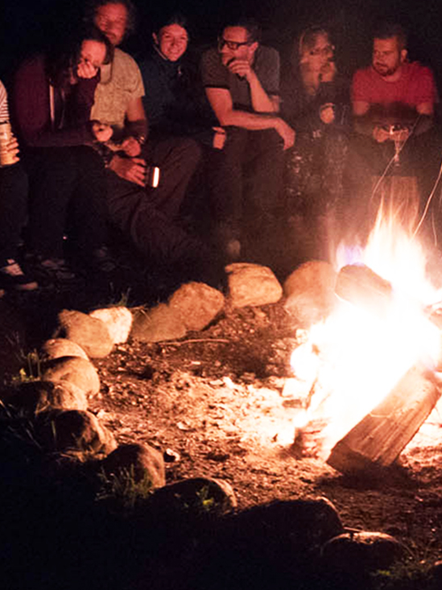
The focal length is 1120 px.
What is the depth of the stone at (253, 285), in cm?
566.8
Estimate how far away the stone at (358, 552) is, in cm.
286.9
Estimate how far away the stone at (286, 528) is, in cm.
298.8
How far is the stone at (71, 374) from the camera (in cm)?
443.0
